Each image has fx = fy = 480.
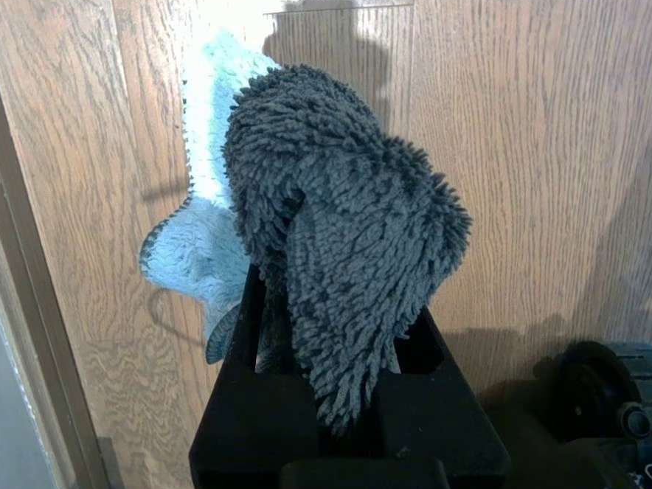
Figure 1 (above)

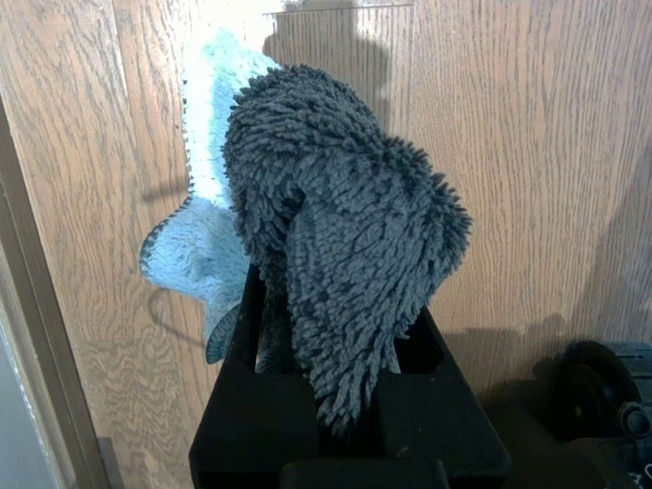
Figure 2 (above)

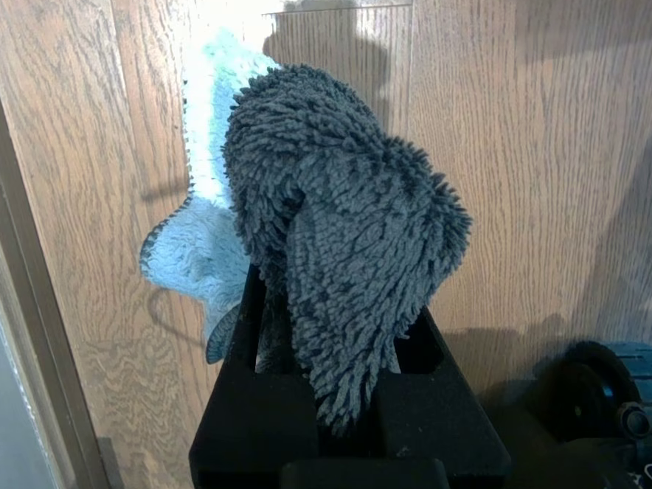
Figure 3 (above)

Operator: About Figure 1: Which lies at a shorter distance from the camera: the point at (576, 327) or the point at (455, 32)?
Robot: point at (455, 32)
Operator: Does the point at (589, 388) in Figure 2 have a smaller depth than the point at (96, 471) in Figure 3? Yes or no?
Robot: yes
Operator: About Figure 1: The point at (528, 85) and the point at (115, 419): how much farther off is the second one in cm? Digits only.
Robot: 12.1
